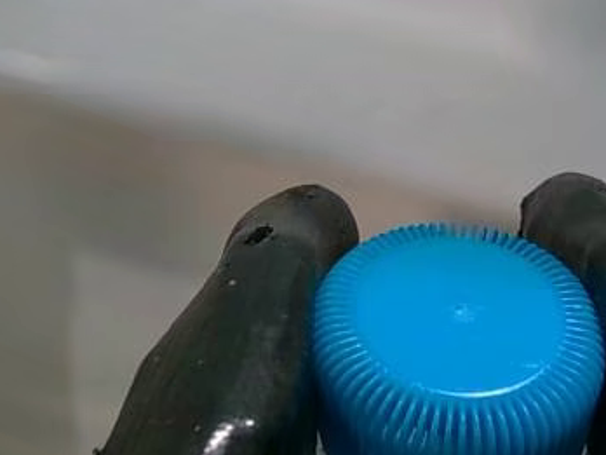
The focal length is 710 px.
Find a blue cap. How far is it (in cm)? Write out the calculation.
Pixel: (457, 339)
Edges: (316, 367), (596, 397)
Size in the image = √((596 − 316)² + (397 − 367)²) = 282 px
Real size ≈ 2.7 cm
Depth = focal length × real size / size in the image = 710 × 2.7 / 282 = 6.8 cm
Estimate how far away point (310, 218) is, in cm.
8.4
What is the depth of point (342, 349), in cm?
6.7
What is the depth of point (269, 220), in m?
0.081
